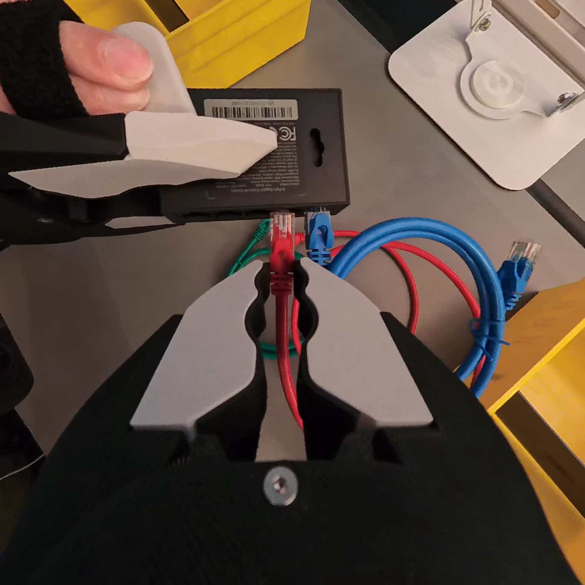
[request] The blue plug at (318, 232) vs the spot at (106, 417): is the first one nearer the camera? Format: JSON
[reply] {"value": false}
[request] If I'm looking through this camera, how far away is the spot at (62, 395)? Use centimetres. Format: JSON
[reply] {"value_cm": 30.1}
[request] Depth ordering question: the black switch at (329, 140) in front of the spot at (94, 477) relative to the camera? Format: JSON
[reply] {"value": false}
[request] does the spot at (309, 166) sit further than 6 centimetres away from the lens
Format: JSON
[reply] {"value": true}
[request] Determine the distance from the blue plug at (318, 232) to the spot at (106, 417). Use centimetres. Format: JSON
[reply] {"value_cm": 10.7}
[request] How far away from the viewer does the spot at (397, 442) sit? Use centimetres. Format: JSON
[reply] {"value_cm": 6.3}
